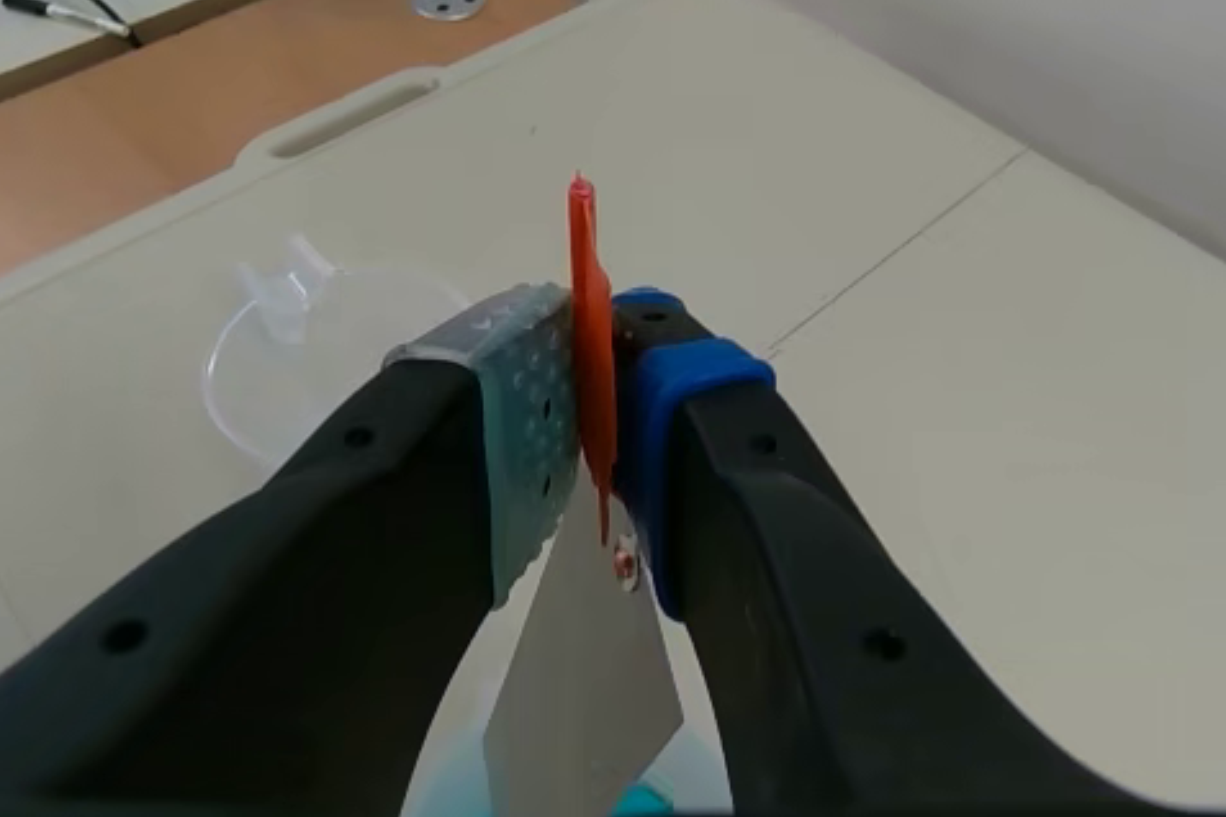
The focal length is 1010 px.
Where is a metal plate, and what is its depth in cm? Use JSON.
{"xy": [435, 1], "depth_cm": 102.3}
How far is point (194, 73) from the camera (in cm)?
92.6
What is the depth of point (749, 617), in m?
0.078
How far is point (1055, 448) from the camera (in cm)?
44.3
